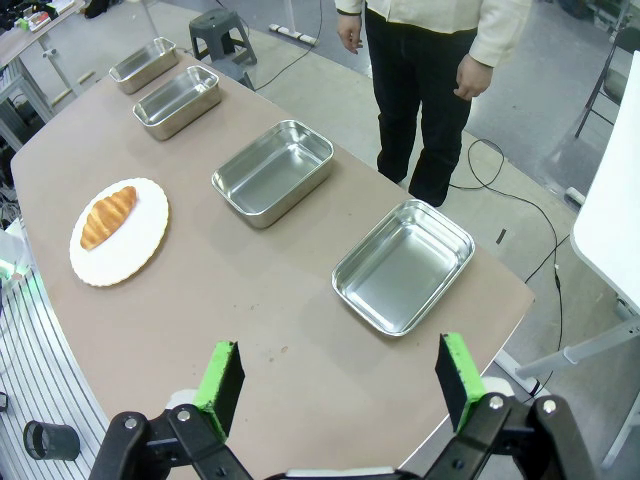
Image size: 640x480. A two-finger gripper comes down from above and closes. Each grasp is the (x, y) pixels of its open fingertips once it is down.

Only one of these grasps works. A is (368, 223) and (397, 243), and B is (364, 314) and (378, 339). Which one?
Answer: A

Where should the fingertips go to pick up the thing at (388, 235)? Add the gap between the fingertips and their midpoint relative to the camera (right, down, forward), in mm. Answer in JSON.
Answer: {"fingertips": [[433, 281], [450, 302]], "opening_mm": 38, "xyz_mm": [168, 62, 477]}

